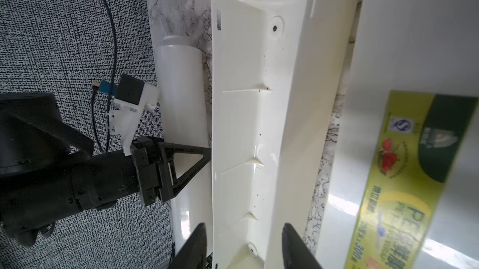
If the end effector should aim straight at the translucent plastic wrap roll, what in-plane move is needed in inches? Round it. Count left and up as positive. [4, 3]
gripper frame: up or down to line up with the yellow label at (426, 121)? up
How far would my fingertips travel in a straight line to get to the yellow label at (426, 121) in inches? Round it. 4
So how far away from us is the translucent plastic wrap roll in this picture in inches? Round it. 10
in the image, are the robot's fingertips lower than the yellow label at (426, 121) yes
